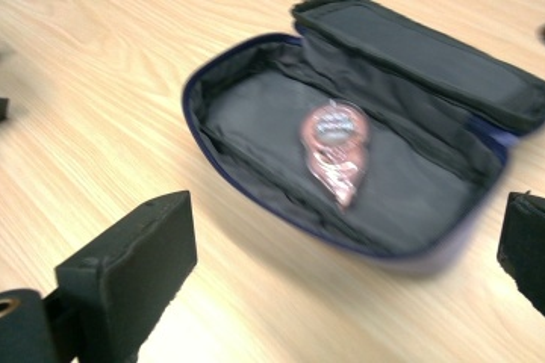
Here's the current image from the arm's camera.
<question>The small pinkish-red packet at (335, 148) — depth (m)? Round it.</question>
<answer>Approximately 0.23 m.</answer>
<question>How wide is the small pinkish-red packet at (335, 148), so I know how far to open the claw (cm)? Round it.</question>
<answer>Just about 4 cm.</answer>
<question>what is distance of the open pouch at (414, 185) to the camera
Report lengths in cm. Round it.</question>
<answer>It's 23 cm away.</answer>
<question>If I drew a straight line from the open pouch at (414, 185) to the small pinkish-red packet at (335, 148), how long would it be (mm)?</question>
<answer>It's about 60 mm.</answer>
